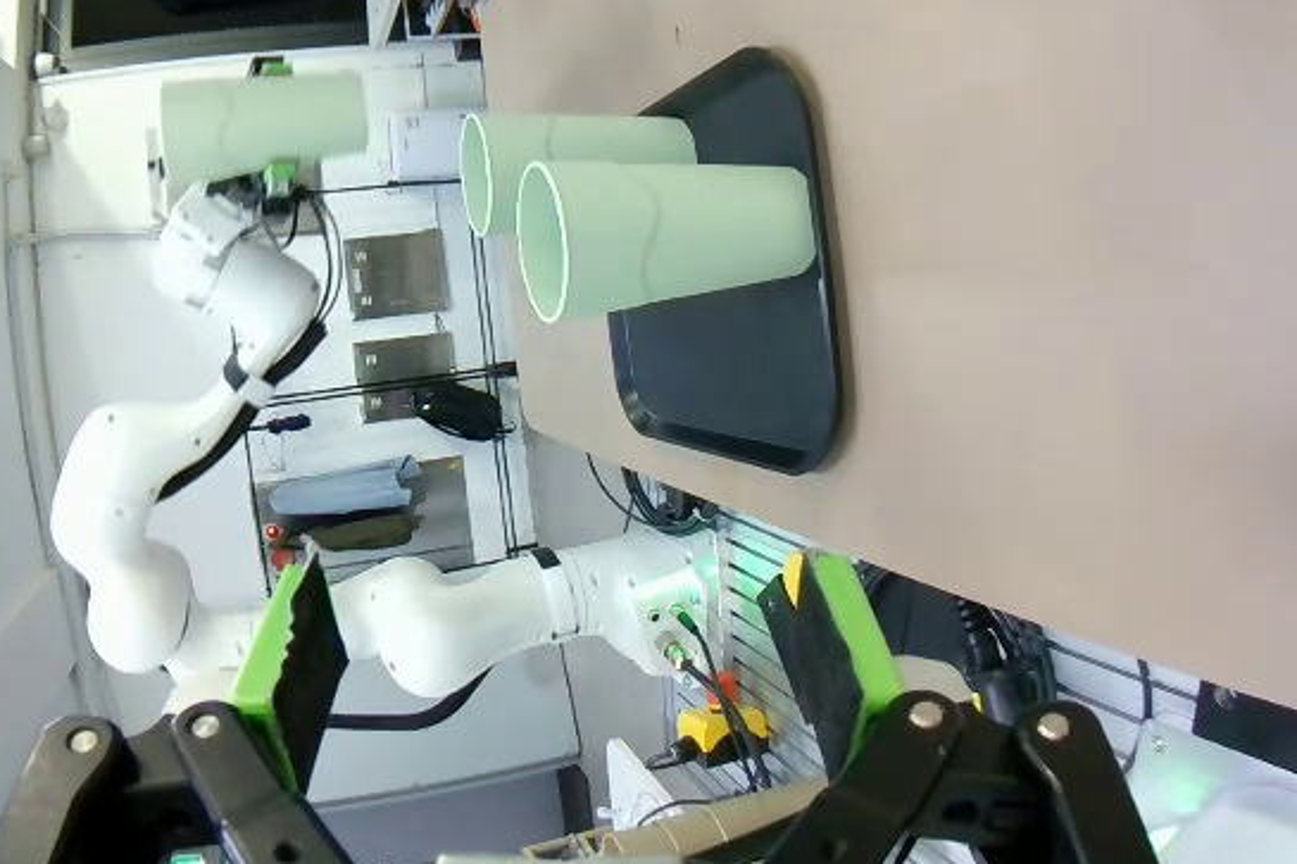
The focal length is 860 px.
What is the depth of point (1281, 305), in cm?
21.3
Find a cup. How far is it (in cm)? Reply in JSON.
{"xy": [615, 239], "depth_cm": 42.8}
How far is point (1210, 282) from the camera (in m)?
0.242
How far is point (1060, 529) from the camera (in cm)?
32.3
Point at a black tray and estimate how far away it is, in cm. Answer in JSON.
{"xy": [729, 374], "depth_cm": 60.6}
